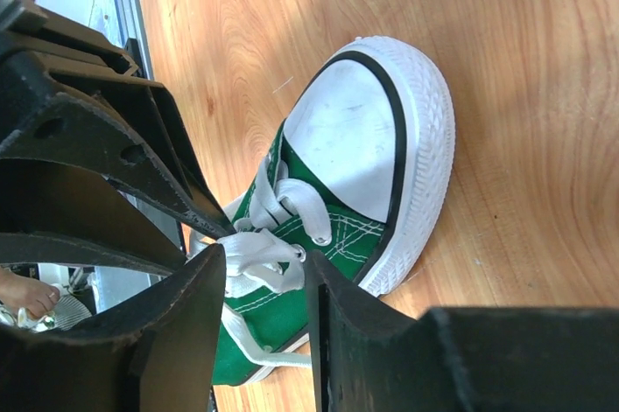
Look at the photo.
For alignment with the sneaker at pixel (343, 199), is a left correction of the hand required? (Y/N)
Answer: N.
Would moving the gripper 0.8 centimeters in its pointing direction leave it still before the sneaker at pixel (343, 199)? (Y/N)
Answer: Y.
